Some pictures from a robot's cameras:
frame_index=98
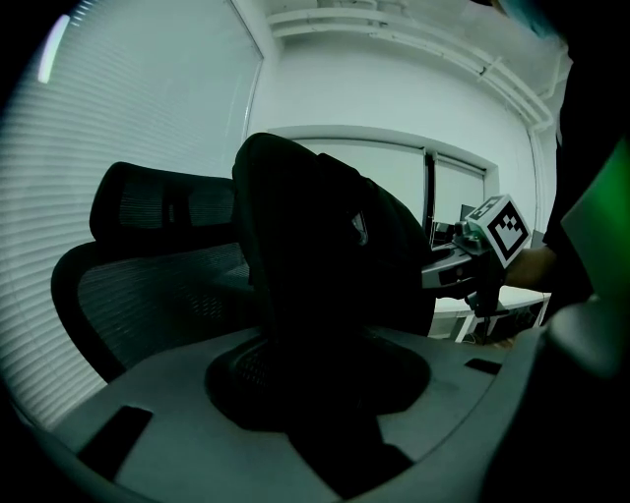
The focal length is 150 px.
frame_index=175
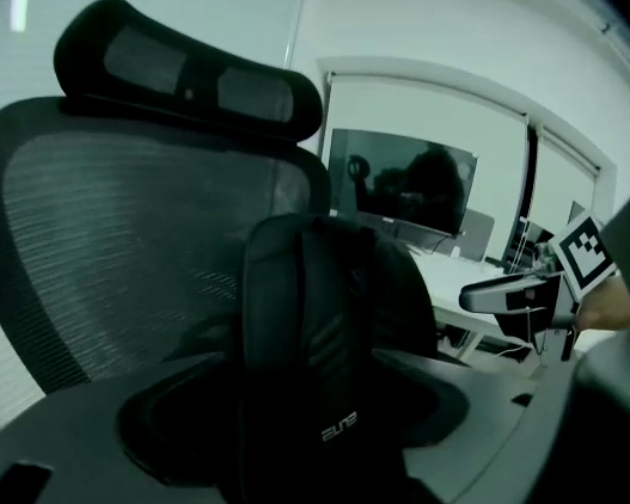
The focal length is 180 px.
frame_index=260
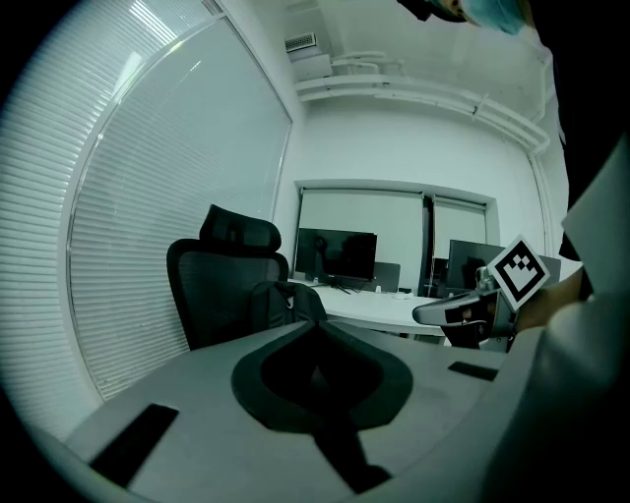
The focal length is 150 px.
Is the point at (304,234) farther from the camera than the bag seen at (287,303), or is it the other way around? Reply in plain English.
Comparing how far the point at (304,234) and the bag seen at (287,303) are from the camera, the farther is the point at (304,234).
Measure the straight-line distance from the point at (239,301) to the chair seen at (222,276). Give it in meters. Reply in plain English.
The point at (239,301) and the chair seen at (222,276) sit about 0.125 m from each other.
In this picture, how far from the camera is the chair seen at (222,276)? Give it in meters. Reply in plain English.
Measured from the camera, the chair seen at (222,276) is 0.494 m away.
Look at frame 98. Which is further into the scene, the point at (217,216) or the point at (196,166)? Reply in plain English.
Of the pair the point at (217,216) and the point at (196,166), the one farther out is the point at (196,166).
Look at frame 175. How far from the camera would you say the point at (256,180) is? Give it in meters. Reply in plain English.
The depth of the point at (256,180) is 0.281 m.
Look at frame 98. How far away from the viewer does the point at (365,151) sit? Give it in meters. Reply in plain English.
Looking through the camera, the point at (365,151) is about 1.138 m away.
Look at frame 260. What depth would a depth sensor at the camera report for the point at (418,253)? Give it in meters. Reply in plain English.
Seen from the camera, the point at (418,253) lies at a depth of 1.336 m.
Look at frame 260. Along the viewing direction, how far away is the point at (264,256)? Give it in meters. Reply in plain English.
The range from the camera to the point at (264,256) is 0.677 m.
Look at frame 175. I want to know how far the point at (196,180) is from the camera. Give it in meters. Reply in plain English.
The point at (196,180) is at a depth of 0.200 m.
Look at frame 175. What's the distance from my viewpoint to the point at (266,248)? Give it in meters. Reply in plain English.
The image puts the point at (266,248) at a depth of 0.199 m.
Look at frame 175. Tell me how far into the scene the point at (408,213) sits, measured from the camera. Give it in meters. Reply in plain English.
The z-distance from the camera to the point at (408,213) is 0.765 m.
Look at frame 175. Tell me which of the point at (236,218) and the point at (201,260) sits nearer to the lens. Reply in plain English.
In the comparison between the point at (236,218) and the point at (201,260), the closer to the camera is the point at (201,260).
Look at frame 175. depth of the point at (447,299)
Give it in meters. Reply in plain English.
The point at (447,299) lies at roughly 0.382 m from the camera.
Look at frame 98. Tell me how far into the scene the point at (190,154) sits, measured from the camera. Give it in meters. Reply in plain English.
From the lens, the point at (190,154) is about 0.467 m away.
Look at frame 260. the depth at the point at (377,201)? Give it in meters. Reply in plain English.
The range from the camera to the point at (377,201) is 1.489 m.
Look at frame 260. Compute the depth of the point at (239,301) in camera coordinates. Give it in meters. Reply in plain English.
The point at (239,301) lies at roughly 0.542 m from the camera.
